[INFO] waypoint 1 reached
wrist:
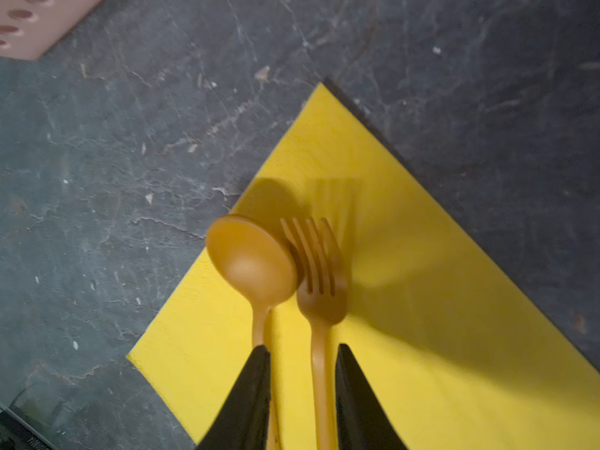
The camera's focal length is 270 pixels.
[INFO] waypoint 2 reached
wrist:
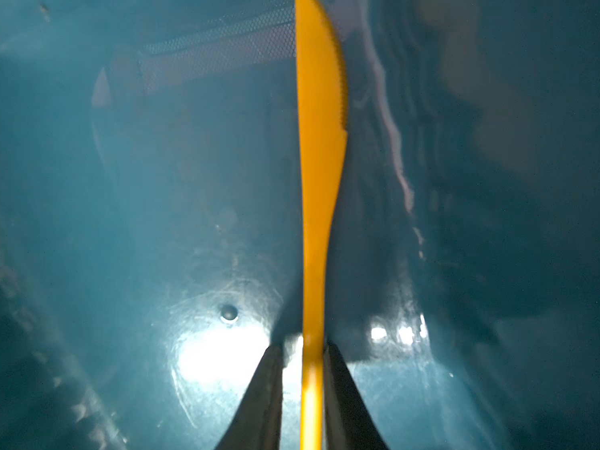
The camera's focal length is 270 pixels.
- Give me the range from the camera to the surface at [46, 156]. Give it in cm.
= 8
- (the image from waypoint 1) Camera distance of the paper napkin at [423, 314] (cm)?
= 10
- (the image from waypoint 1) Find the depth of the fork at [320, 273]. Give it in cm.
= 11
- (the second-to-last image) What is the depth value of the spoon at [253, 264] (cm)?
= 11
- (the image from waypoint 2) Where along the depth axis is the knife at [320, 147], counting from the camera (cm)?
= 8
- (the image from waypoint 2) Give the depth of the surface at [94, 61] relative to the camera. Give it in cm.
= 8
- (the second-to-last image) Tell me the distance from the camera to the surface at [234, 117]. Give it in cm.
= 11
